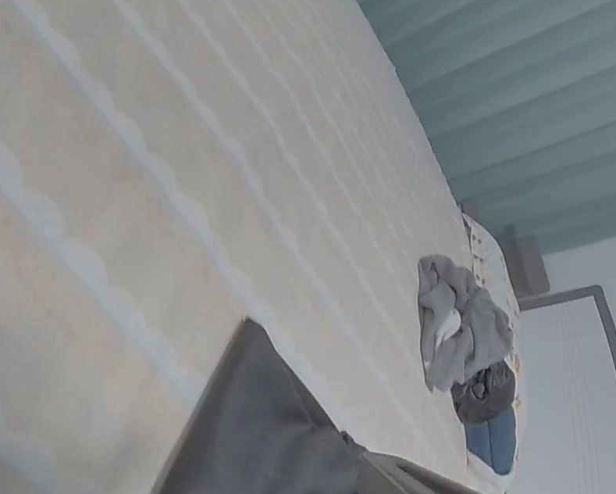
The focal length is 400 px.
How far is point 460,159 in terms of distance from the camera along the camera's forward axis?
1.731m

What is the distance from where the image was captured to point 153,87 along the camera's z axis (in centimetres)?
23.1

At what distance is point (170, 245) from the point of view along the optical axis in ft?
0.689

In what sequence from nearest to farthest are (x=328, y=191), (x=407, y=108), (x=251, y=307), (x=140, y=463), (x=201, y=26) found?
1. (x=140, y=463)
2. (x=251, y=307)
3. (x=201, y=26)
4. (x=328, y=191)
5. (x=407, y=108)

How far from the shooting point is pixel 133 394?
0.165 metres

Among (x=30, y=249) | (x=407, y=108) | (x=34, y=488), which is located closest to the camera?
(x=34, y=488)

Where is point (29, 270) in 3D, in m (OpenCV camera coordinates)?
(-0.108, 0.009, 0.134)

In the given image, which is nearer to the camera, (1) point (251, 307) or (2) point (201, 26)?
(1) point (251, 307)

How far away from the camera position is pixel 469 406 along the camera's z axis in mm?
739

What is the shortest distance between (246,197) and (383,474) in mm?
227

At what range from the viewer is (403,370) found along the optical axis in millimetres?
503

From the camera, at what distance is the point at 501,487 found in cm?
72.2

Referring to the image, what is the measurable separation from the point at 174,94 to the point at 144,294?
13.9 centimetres

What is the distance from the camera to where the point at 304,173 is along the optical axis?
38.4 cm

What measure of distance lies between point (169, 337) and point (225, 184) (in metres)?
0.118

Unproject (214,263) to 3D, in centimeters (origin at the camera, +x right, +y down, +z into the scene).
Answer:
(-5.5, 1.0, 23.8)

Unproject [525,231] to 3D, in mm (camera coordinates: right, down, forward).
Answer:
(1017, -74, 1900)

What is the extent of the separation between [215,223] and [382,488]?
7.55 inches

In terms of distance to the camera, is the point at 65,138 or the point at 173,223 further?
the point at 173,223

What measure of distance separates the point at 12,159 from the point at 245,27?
0.305 metres

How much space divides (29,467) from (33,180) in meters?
0.120

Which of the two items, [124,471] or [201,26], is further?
[201,26]

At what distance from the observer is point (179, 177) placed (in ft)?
0.756
